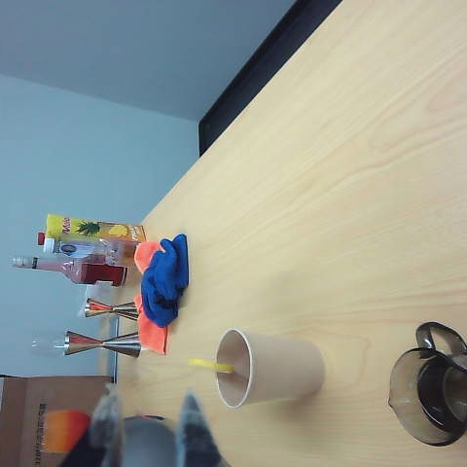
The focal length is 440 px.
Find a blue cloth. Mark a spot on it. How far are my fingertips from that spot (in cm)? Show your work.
Where the fingertips would meet: pixel (152, 404), depth ≈ 9.6 cm
Blue cloth: pixel (164, 277), depth ≈ 79.2 cm
Ahead = object depth − fingertip depth = 79.2 − 9.6 = 69.6 cm
Right of the fingertips ≈ -4.2 cm
Down from the fingertips ≈ 4.5 cm
Total distance = √(ahead² + right² + down²) = √(69.6² + (-4.2)² + 4.5²) = 69.9 cm
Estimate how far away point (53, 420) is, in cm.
89.3
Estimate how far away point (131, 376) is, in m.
1.055
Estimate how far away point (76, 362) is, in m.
1.974
